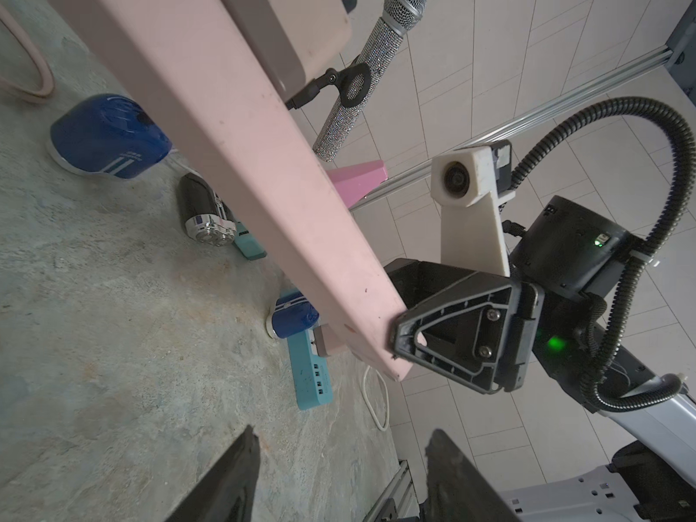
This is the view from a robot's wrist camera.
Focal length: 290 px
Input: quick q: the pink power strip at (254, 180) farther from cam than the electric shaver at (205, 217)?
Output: no
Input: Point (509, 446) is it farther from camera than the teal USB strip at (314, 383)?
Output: yes
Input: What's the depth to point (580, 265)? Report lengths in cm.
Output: roughly 22.7 cm
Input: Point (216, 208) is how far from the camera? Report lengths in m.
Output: roughly 0.315 m
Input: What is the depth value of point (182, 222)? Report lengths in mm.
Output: roughly 295 mm
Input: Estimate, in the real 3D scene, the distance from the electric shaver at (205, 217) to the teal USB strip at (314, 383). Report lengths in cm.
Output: roughly 23.2 cm
